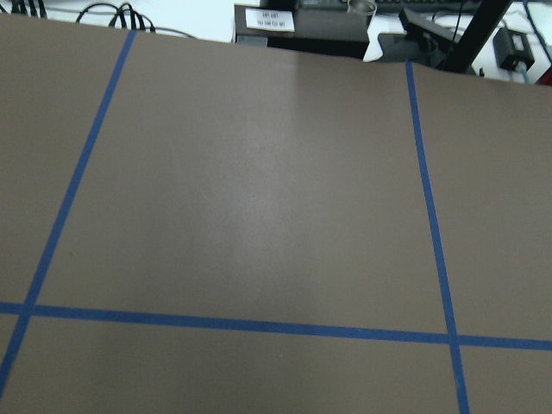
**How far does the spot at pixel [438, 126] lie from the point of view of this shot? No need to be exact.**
around 16 inches

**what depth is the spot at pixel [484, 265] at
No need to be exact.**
around 15 inches

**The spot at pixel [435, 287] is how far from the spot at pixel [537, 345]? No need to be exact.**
around 5 inches

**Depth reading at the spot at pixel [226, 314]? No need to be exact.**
around 14 inches

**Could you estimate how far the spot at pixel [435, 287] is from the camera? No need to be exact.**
around 15 inches

